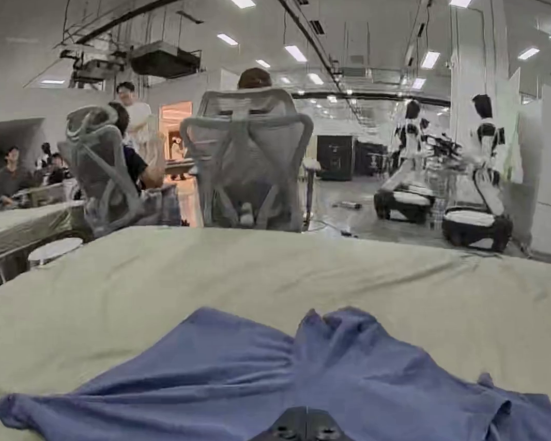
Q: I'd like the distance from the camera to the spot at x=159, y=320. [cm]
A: Roughly 51.4 cm.
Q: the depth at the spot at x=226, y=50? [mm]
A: Roughly 7365 mm.
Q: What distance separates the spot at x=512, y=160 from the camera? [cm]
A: Roughly 259.4 cm.
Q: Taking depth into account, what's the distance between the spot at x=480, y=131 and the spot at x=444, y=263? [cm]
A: Roughly 225.6 cm.
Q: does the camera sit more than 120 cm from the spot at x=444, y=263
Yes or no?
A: No.
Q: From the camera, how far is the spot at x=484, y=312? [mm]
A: Roughly 491 mm.
